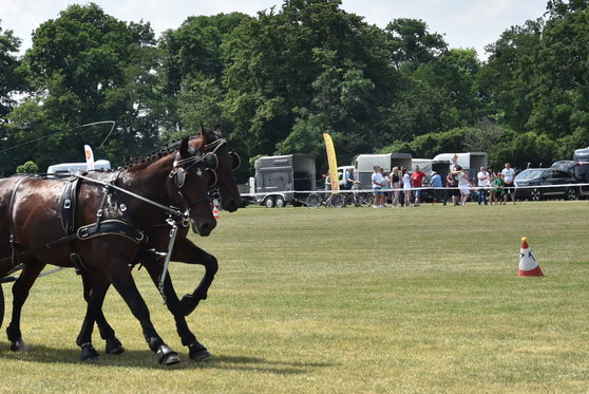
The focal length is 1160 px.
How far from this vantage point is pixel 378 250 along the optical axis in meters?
25.8

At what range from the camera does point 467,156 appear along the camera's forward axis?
73.5m

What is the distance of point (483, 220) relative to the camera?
126ft

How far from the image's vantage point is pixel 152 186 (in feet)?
37.2

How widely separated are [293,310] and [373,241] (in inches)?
579

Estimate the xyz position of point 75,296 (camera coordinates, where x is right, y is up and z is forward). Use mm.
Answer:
(-3281, -1487, 17247)

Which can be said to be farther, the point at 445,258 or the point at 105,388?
the point at 445,258

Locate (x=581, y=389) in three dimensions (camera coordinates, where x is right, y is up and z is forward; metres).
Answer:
(2.15, -1.45, 8.84)

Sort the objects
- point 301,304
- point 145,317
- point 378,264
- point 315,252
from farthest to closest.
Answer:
point 315,252, point 378,264, point 301,304, point 145,317

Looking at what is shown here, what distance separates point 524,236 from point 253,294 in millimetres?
13642

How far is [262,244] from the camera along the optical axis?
29671mm

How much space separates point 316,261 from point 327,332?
35.1 ft

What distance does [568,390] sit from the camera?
28.9ft

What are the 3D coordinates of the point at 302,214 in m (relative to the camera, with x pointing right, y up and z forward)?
(0.34, -0.78, 50.64)

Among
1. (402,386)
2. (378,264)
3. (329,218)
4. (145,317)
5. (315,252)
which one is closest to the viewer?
(402,386)

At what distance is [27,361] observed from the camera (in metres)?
10.9

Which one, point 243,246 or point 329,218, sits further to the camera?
point 329,218

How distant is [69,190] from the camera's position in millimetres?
11536

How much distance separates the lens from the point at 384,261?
22.6 m

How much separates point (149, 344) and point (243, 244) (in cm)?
1908

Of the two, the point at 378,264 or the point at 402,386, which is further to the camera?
the point at 378,264

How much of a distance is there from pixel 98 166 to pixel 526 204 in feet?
81.3

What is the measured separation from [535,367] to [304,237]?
74.1 ft
